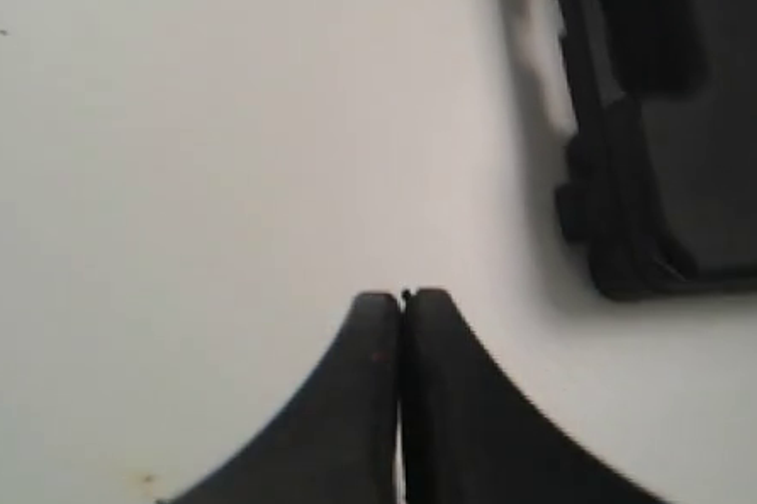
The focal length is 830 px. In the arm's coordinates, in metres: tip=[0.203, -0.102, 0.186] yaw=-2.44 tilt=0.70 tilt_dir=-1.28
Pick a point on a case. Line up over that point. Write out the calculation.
Case: pixel (754, 50)
Spot straight below the gripper: (217, 394)
Offset right in the image ≈ 0.216 m
Offset up in the image ≈ 0.146 m
Image right, in the arm's axes = (cos(yaw), sin(yaw)) = (cos(-2.44), sin(-2.44)) = (-0.764, -0.645)
Image up, in the arm's axes = (-sin(yaw), cos(yaw)) = (0.645, -0.764)
Move = offset right × image right + offset up × image up = 0.216 × (-0.764, -0.645) + 0.146 × (0.645, -0.764) = (-0.071, -0.251) m
Target = tip + move = (0.203, -0.102) + (-0.071, -0.251) = (0.132, -0.353) m
Length of the move = √((-0.071)² + (-0.251)²) = 0.261 m
Lined up before the move (within 0.02 m)? 0.261 ≥ 0.02, so no
